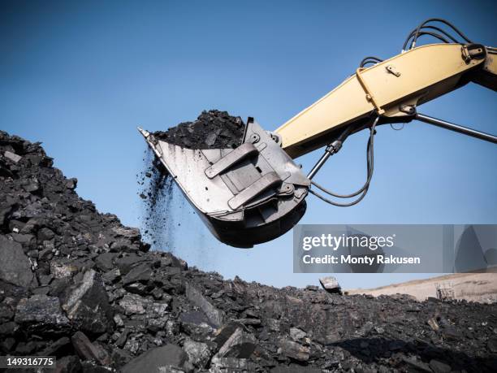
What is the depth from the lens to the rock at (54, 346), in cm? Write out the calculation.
Edge pixels: (42, 355), (68, 337)
True span across the view ≈ 32.9 cm
Apparent span = √((68 - 42)² + (355 - 337)²) = 32 px
Focal length ≈ 420 px
Depth = focal length × true span / apparent span = 420 × 32.9 / 32 = 431.8 cm
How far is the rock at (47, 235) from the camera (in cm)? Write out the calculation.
Edge pixels: (37, 235), (55, 235)
True span across the view ≈ 25.2 cm
Apparent span = 55 - 37 = 18 px
Depth = focal length × true span / apparent span = 420 × 25.2 / 18 = 588.0 cm
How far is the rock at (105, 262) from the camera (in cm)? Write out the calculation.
Edge pixels: (94, 261), (114, 261)
True span across the view ≈ 28.7 cm
Apparent span = 114 - 94 = 20 px
Depth = focal length × true span / apparent span = 420 × 28.7 / 20 = 602.7 cm
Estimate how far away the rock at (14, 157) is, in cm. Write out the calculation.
Edge pixels: (4, 152), (20, 160)
True span across the view ≈ 33.6 cm
Apparent span = √((20 - 4)² + (160 - 152)²) = 18 px
Depth = focal length × true span / apparent span = 420 × 33.6 / 18 = 784.0 cm
